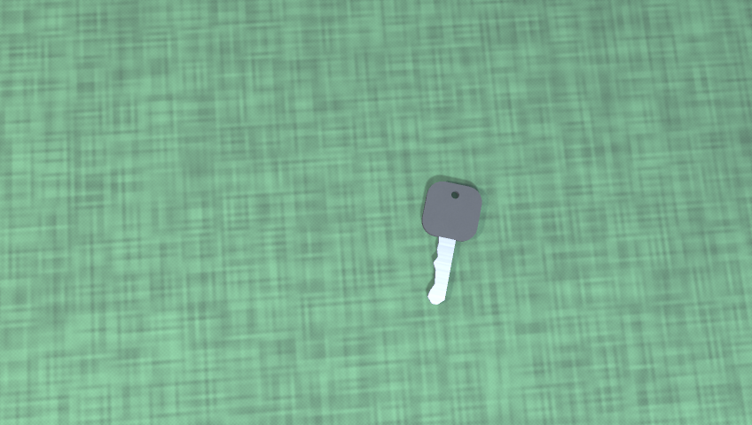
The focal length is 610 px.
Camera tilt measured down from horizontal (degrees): 82°
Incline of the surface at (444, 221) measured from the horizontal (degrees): 0°
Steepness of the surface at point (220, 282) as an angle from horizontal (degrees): 0°
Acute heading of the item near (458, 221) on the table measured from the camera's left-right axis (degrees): 78°
